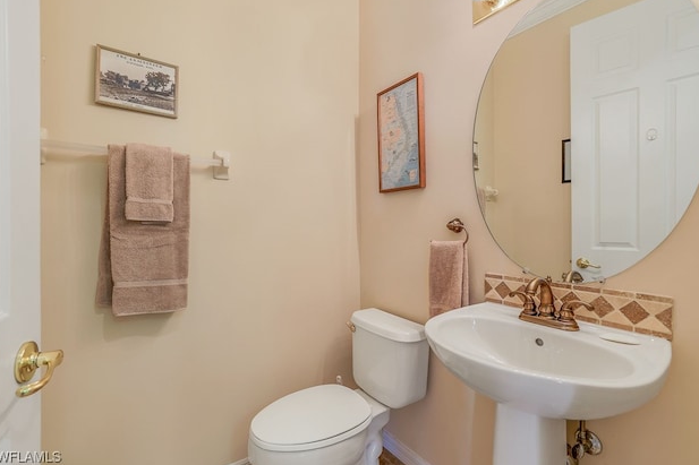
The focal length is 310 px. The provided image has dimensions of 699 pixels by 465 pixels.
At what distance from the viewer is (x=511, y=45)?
109 centimetres

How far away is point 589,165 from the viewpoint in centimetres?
93

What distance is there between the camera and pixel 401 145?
1484 mm

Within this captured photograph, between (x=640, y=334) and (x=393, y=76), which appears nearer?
(x=640, y=334)

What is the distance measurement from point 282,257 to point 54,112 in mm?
999

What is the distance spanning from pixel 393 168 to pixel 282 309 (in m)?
0.90

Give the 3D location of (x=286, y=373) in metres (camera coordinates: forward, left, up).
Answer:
(1.56, 0.32, -0.71)

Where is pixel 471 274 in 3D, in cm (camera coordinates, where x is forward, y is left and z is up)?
(124, -49, -17)

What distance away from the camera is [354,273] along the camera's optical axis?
1796 mm

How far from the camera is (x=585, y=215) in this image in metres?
0.94

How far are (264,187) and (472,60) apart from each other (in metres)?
1.04

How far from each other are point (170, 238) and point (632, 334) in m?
1.51

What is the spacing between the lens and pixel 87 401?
1.12 m

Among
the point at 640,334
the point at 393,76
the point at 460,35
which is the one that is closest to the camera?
the point at 640,334

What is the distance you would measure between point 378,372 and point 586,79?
1.30 metres

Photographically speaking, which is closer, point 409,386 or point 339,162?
point 409,386

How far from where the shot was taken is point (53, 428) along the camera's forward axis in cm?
107

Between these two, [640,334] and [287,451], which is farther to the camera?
[287,451]

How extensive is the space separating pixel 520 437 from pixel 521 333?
28 cm

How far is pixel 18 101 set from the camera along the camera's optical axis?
1.75ft

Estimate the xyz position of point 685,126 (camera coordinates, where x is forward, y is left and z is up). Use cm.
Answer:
(77, -83, 26)

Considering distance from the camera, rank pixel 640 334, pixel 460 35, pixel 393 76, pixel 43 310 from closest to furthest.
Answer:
pixel 640 334
pixel 43 310
pixel 460 35
pixel 393 76

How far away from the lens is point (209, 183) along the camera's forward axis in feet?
4.38
